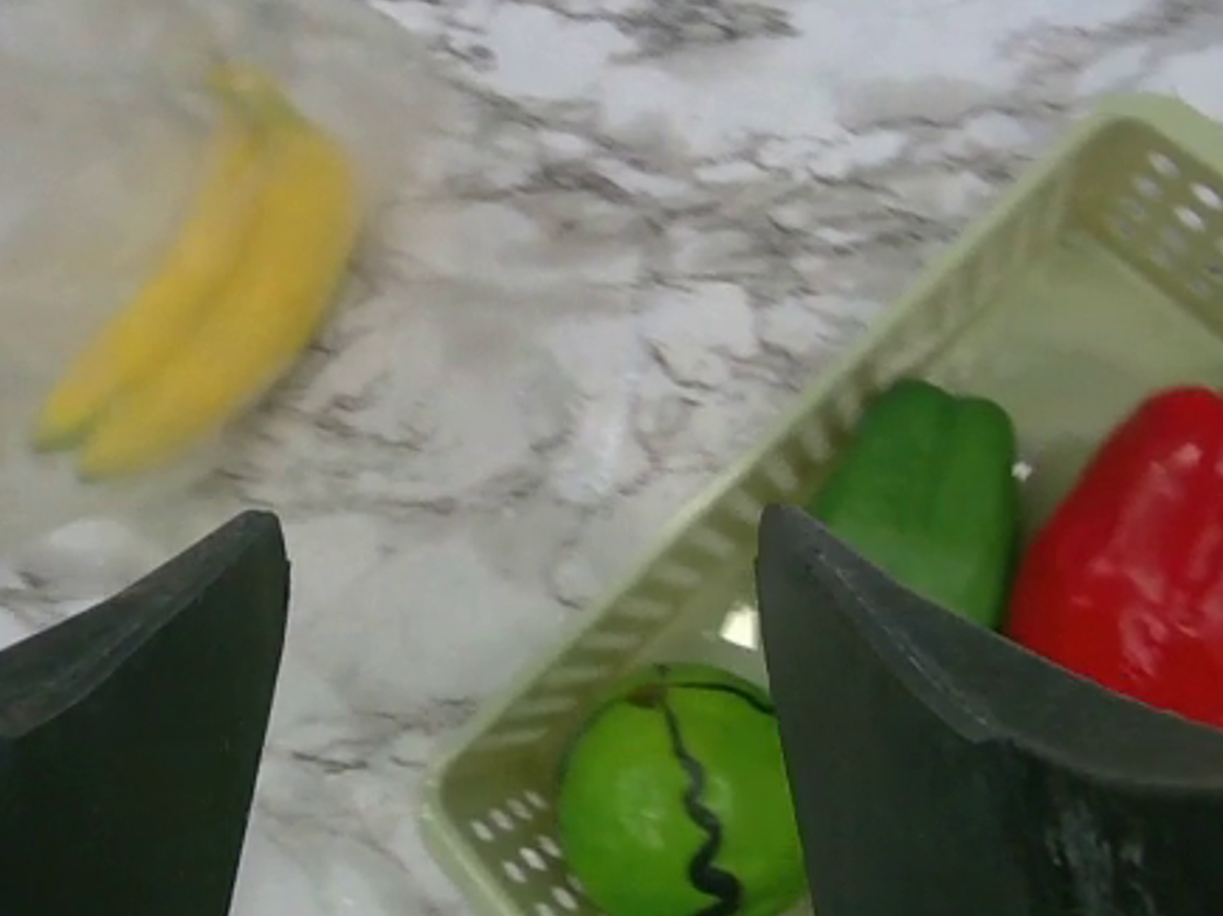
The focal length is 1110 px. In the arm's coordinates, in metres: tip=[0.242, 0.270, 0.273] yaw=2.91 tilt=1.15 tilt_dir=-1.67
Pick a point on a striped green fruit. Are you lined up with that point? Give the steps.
Striped green fruit: at (686, 796)
Where the gripper would land if lowered vertically: (761, 624)
Error right in the picture ≈ -0.012 m
Error up in the picture ≈ -0.049 m
Picture right, in the arm's axes = (cos(yaw), sin(yaw)) = (cos(2.91), sin(2.91)) = (-0.973, 0.230)
Picture up, in the arm's axes = (-sin(yaw), cos(yaw)) = (-0.230, -0.973)
Move = error right * picture right + error up * picture up = -0.012 * (-0.973, 0.230) + (-0.049) * (-0.230, -0.973) = (0.023, 0.045) m
New position = tip + move = (0.242, 0.270) + (0.023, 0.045) = (0.265, 0.315) m
Length of the move = sqrt(0.023^2 + 0.045^2) = 0.051 m
Lined up (within 0.02 m)? 0.051 >= 0.02, so no
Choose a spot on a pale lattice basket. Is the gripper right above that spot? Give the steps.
Pale lattice basket: at (1120, 204)
Where the gripper would land if lowered vertically: (761, 624)
Error right in the picture ≈ 0.124 m
Error up in the picture ≈ 0.121 m
Picture right, in the arm's axes = (cos(yaw), sin(yaw)) = (cos(2.91), sin(2.91)) = (-0.973, 0.230)
Picture up, in the arm's axes = (-sin(yaw), cos(yaw)) = (-0.230, -0.973)
Move = error right * picture right + error up * picture up = 0.124 * (-0.973, 0.230) + 0.121 * (-0.230, -0.973) = (-0.148, -0.089) m
New position = tip + move = (0.242, 0.270) + (-0.148, -0.089) = (0.094, 0.181) m
Length of the move = sqrt((-0.148)^2 + (-0.089)^2) = 0.173 m
Lined up (within 0.02 m)? 0.173 >= 0.02, so no
